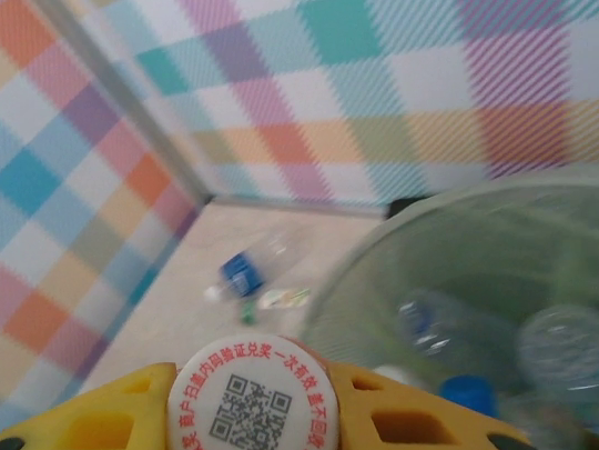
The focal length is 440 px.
### Would a gripper nudging the bottle at [470, 341] straight to the image's vertical midline push it right or left?
Options: right | left
left

### If the two vertical halves of the frame changed places, would the bottle at [470, 341] be found to the right of the centre line?
Options: no | yes
no

